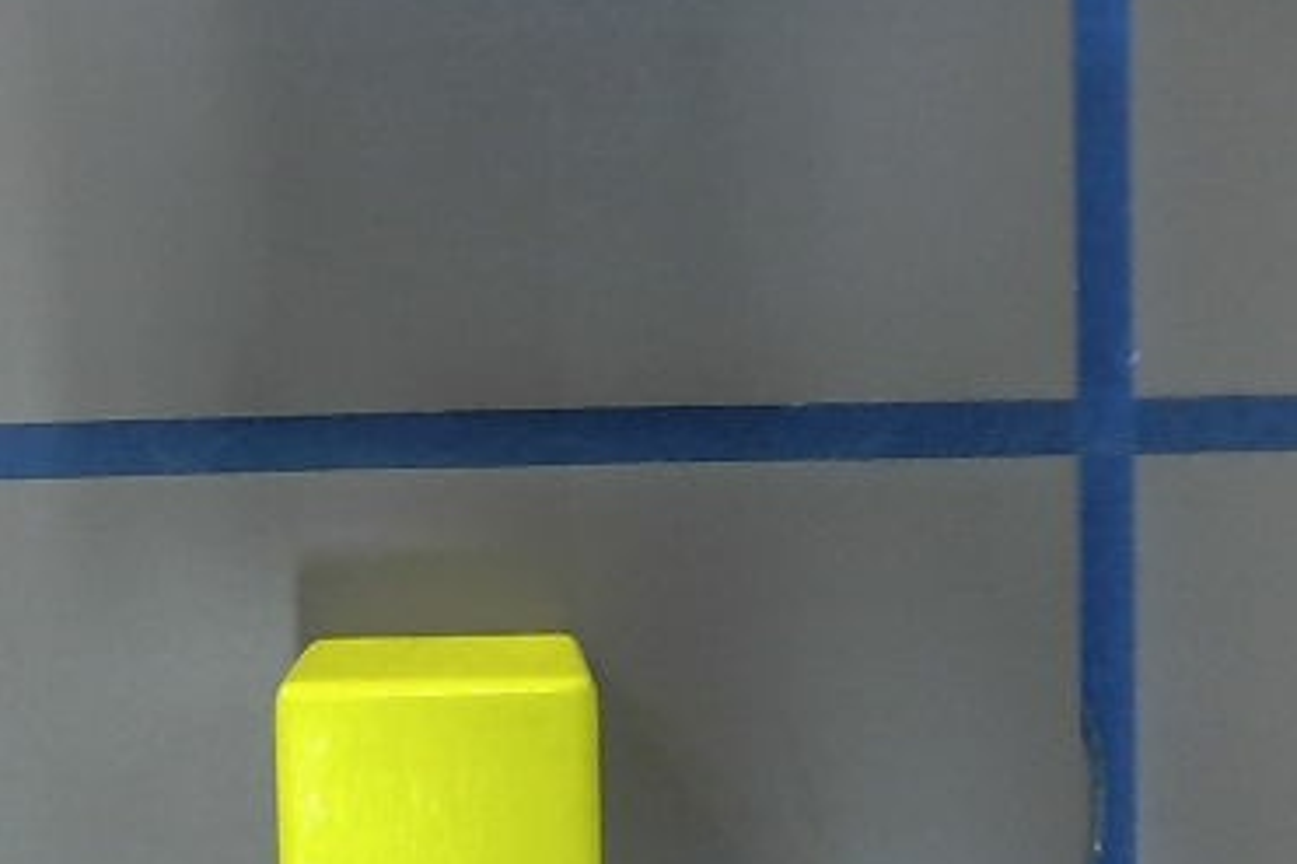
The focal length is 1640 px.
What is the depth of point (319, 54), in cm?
29.1
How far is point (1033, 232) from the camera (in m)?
0.29
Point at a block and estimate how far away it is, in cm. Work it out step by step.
Pixel: (438, 757)
Edge pixels: (281, 825), (599, 819)
Size in the image = √((599 − 281)² + (825 − 819)²) = 318 px
True size ≈ 4.9 cm
Distance = focal length × true size / size in the image = 1640 × 4.9 / 318 = 25.3 cm
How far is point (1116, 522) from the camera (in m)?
0.30
